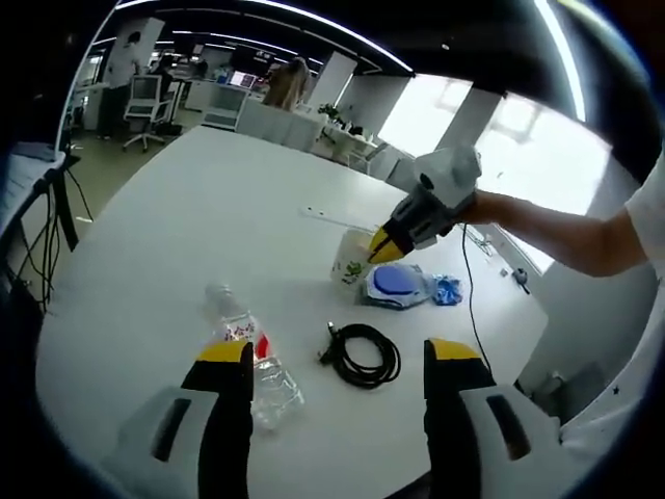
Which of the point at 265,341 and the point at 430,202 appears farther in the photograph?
the point at 430,202

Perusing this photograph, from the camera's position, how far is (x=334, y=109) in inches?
123.90

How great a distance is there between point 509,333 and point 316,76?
6.582 metres

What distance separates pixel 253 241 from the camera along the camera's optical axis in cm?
37.3

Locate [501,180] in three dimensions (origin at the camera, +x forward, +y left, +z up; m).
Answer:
(2.054, -2.006, 0.827)

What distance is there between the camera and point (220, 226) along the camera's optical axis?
14.21 inches

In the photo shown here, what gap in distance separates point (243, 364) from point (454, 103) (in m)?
4.086

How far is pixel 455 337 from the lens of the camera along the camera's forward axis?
41.7 cm

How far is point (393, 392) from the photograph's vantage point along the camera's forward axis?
10.11 inches

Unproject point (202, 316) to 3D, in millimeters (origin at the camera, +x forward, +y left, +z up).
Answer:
(224, 169, -86)

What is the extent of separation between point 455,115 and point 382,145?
53.94 inches

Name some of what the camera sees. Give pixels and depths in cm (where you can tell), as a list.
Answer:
- white power strip [327,215]: 58.0 cm
- coiled black cable [364,356]
- blue-lidded pack [395,283]: 44.9 cm
- clear water bottle [274,387]
- white table [187,218]: 33.0 cm
- crumpled blue cloth [448,291]: 53.2 cm

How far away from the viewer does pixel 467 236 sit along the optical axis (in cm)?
132.7

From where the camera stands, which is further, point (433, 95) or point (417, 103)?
point (417, 103)

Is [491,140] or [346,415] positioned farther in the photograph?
[491,140]

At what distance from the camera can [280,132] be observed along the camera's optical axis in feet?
3.291

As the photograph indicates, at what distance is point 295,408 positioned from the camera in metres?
0.193

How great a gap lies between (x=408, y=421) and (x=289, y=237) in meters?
0.389
